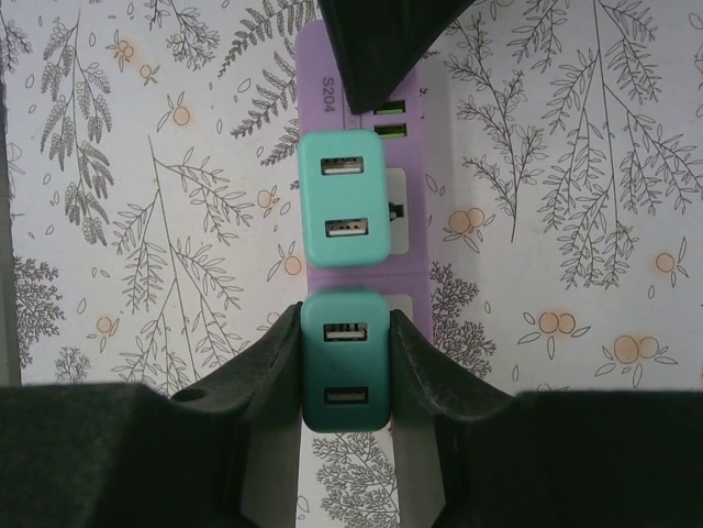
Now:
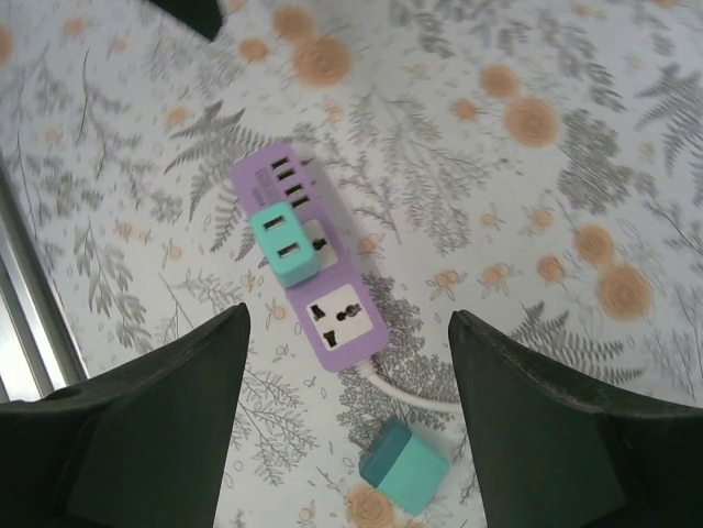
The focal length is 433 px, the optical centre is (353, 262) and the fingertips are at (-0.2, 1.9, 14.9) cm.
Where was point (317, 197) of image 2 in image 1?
[420, 117]
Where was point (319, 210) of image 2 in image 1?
[413, 146]
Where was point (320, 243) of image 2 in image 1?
[394, 210]
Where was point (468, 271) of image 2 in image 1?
[595, 326]
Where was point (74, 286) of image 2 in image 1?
[29, 106]
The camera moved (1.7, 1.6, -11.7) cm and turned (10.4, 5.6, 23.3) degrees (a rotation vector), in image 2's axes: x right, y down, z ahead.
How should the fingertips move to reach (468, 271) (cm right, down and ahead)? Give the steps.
In image 1: (595, 326)
Lens distortion: small
Corrected for the turn = (595, 326) rotated by (-10.4, -5.6, -23.3) degrees = (568, 310)
Parallax in x = 568 - 468 = 100 px
Pixels from centre = 568 - 353 = 215 px
Depth = (focal length · move right - pixels from centre · move ahead) / parallax = (433 · 1.7 - 215 · (-11.7)) / 100 = (736.1 - (-2515.5)) / 100 = 3251.6 / 100 = 32.5 cm
Right of the camera = (x - centre x) · depth / focal length = (468 - 353) · 32.5 / 433 = 8.6 cm
Down from the camera = (y - centre y) · depth / focal length = (271 - 262) · 32.5 / 433 = 0.7 cm
Offset = (right, down, depth) - fingertips = (8.6, 0.7, 32.5) - (-0.2, 1.9, 14.9) = (8.8, -1.2, 17.6) cm
Between the fingers? no
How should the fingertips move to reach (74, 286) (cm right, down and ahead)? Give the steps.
In image 1: (29, 106)
Lens distortion: small
Corrected for the turn = (29, 106) rotated by (-10.4, -5.6, -23.3) degrees = (-57, 335)
Parallax in x = -57 - 74 = -131 px
Pixels from centre = -57 - 353 = -410 px
Depth = (focal length · move right - pixels from centre · move ahead) / parallax = (433 · 1.7 - (-410) · (-11.7)) / (-131) = (736.1 - 4797) / (-131) = -4060.9 / (-131) = 31.0 cm
Right of the camera ≈ -20.2 cm
Down from the camera ≈ 1.8 cm
Offset = (right, down, depth) - fingertips = (-20.2, 1.8, 31.0) - (-0.2, 1.9, 14.9) = (-20.0, -0.1, 16.1) cm
Between the fingers? no
